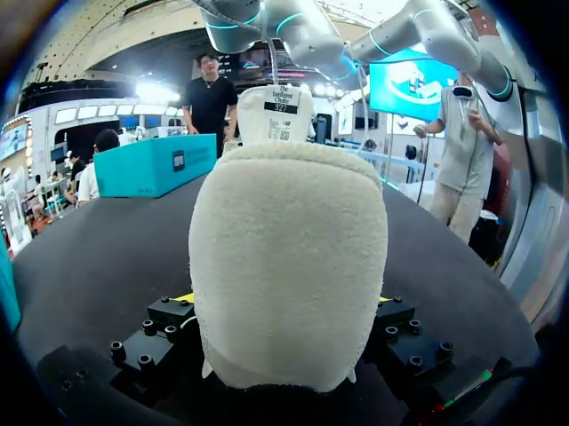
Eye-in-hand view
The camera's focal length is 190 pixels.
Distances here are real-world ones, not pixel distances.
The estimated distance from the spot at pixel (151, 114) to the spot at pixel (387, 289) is 7.0 m.
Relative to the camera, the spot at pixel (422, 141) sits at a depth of 2.6 m.
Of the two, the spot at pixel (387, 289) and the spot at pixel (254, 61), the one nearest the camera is the spot at pixel (387, 289).
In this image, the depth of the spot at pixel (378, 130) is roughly 4.0 m.
